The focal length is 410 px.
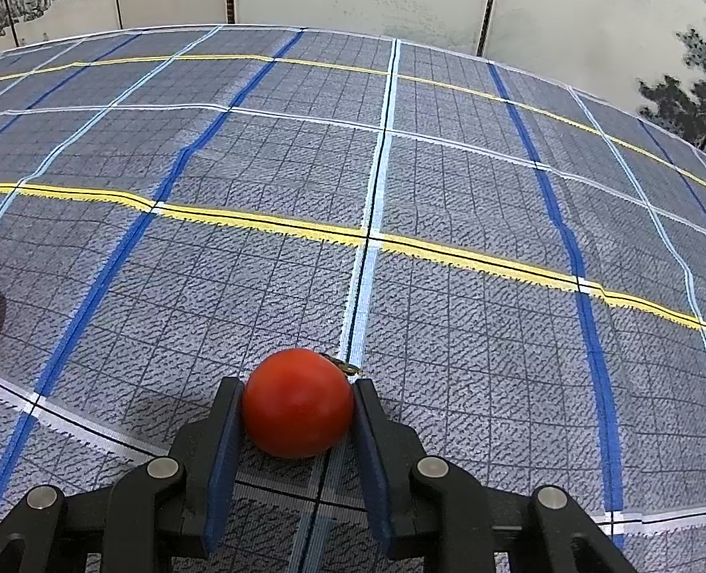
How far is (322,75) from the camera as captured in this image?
0.977 ft

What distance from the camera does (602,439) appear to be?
0.13m

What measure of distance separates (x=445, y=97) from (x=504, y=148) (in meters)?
0.08

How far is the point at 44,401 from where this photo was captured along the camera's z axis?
0.11 m

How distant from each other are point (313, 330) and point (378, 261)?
4.4cm

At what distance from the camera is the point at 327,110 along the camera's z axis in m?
0.26

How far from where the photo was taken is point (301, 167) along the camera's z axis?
20.8 cm

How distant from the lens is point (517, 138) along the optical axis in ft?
0.88

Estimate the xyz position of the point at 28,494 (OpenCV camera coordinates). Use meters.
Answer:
(-0.062, 0.042, 0.053)

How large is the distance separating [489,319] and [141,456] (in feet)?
0.45

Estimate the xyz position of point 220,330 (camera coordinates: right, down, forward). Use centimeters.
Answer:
(-4.7, 1.6, 14.0)

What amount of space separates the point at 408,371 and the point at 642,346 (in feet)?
0.40

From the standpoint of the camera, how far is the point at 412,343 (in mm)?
147

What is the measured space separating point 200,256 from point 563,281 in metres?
0.17

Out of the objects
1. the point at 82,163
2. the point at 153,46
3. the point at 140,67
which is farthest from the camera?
the point at 153,46

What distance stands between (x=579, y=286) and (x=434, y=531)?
151 mm

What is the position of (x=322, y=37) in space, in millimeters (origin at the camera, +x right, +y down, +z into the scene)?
(-24, -265, 376)

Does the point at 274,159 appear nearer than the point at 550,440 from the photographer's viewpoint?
No

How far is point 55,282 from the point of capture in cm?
14.1

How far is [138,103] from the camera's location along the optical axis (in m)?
0.25

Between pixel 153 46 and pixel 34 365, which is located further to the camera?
pixel 153 46

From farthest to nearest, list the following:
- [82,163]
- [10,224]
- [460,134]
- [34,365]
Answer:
1. [460,134]
2. [82,163]
3. [10,224]
4. [34,365]

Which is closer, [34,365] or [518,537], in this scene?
[518,537]
